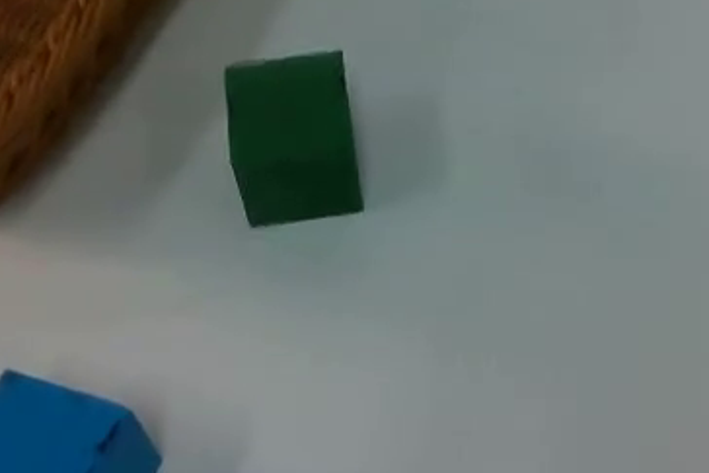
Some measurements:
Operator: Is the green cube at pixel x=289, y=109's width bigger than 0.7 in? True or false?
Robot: true
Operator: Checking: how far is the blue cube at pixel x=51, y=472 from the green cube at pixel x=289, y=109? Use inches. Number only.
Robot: 7
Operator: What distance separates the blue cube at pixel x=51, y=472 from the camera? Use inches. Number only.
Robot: 15
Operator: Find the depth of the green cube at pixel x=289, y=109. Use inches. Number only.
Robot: 18
